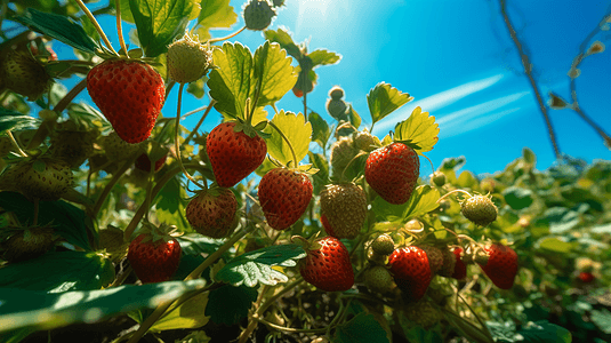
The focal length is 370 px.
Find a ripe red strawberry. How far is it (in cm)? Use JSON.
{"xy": [127, 96], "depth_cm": 15.3}
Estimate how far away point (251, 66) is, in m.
0.168
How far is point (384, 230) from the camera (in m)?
0.207
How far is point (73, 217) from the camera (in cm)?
19.0
